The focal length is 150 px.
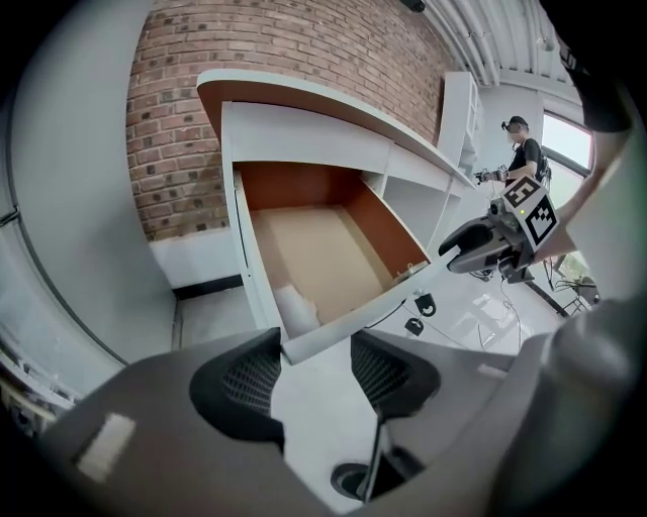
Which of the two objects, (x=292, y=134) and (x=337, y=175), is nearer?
(x=292, y=134)

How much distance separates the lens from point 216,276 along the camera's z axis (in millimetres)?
734

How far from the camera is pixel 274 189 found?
299mm

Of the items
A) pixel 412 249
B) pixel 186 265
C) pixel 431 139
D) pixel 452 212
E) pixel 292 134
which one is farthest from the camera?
pixel 431 139

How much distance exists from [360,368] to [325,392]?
0.59m

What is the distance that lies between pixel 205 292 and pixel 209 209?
46.2cm

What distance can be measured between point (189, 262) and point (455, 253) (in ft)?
3.15

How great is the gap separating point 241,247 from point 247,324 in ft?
1.96

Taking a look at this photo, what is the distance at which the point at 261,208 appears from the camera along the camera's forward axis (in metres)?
0.32

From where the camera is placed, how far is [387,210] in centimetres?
30.8

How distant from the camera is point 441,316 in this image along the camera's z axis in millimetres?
755

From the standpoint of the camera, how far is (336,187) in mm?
361

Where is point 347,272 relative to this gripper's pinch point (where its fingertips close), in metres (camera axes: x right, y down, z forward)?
(0.046, -0.018, 0.202)

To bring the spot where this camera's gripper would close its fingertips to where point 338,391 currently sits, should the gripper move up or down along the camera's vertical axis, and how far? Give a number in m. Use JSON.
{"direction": "down", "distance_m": 0.471}

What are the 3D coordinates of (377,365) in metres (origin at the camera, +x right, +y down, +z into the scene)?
(0.029, 0.057, 0.066)

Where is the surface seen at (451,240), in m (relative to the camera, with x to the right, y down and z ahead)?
(0.234, -0.026, 0.225)

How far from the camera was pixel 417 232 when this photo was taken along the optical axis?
74.5cm

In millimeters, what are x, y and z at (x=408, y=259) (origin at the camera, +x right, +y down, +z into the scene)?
(178, 8, 286)

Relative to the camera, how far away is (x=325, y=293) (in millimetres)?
276

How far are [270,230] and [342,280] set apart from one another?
0.588 ft

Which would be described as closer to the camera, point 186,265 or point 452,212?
point 186,265

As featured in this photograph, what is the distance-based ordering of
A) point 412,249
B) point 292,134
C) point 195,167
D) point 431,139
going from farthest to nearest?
point 431,139, point 195,167, point 412,249, point 292,134

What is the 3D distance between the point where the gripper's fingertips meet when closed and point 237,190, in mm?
203

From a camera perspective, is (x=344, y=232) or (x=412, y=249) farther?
(x=344, y=232)

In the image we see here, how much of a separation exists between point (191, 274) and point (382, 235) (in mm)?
883

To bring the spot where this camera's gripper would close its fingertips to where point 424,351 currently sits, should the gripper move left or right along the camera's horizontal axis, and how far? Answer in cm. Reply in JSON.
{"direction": "right", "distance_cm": 3.6}

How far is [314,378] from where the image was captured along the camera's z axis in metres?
0.50
